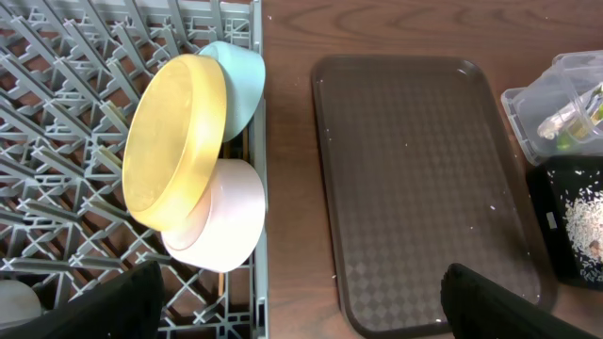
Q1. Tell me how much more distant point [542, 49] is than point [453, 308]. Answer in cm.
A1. Around 48.2 centimetres

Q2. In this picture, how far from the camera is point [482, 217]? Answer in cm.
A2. Around 43.3 centimetres

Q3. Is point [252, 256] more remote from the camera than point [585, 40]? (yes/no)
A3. No

